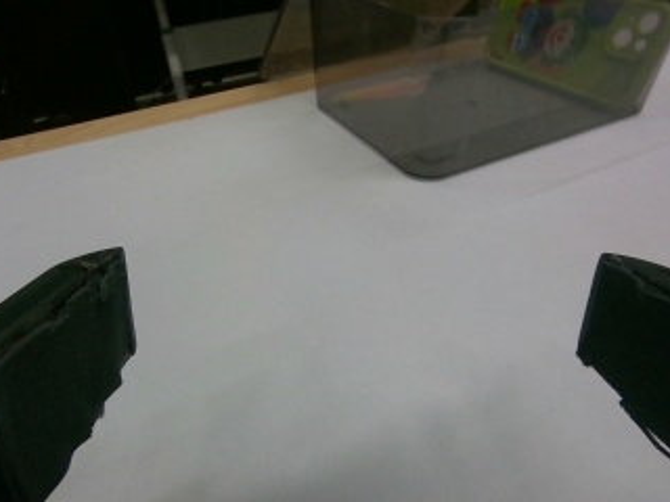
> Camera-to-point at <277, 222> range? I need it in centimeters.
27.3
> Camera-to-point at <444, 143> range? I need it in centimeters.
28.5
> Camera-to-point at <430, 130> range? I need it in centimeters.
28.1
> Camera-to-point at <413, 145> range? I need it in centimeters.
29.4
